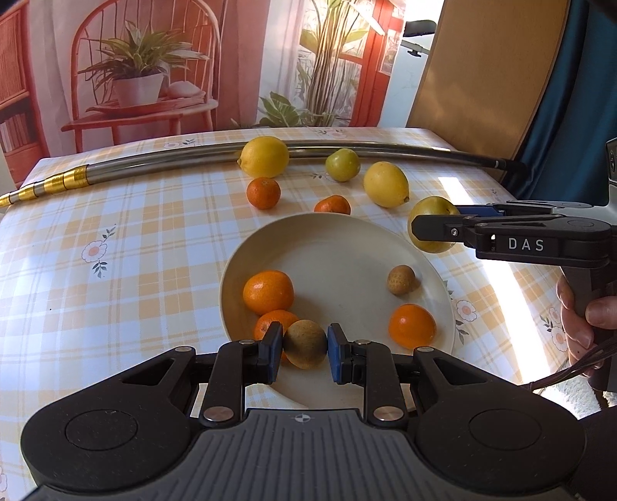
gripper opening for the small brown fruit at x=401, y=279 = 2.7 centimeters.
